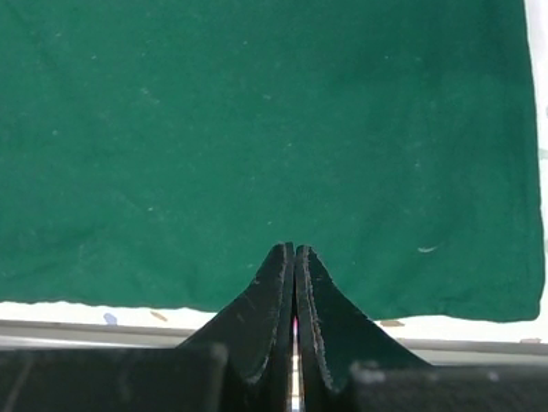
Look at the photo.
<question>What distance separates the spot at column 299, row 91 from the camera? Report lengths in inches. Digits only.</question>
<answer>7.8</answer>
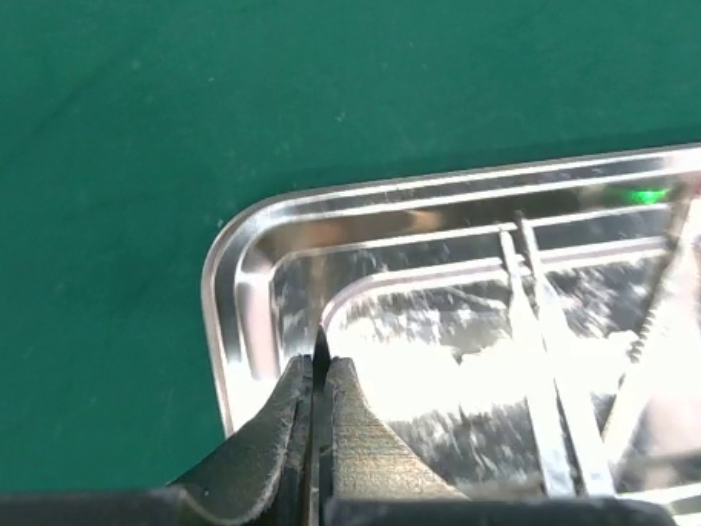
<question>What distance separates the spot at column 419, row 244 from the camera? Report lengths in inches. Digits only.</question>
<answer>8.6</answer>
